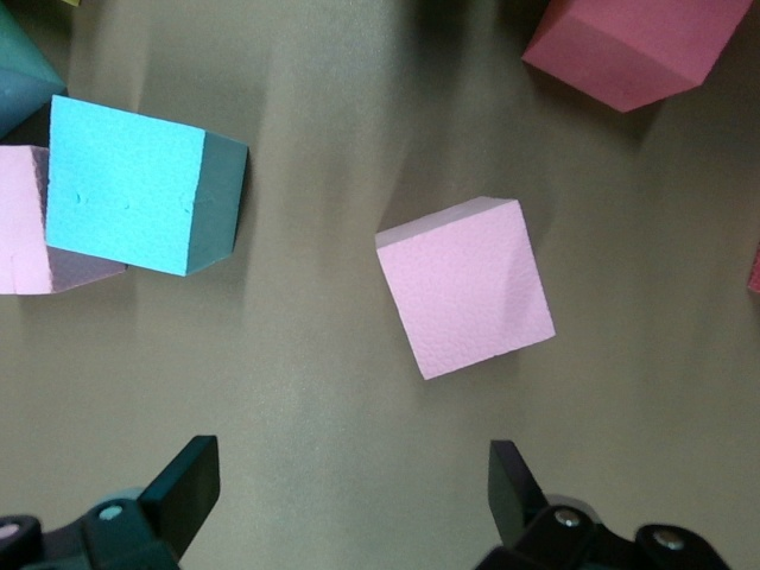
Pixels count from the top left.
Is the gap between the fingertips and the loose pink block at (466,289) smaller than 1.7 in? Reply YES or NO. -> NO
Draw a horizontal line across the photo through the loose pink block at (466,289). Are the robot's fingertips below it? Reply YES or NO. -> YES
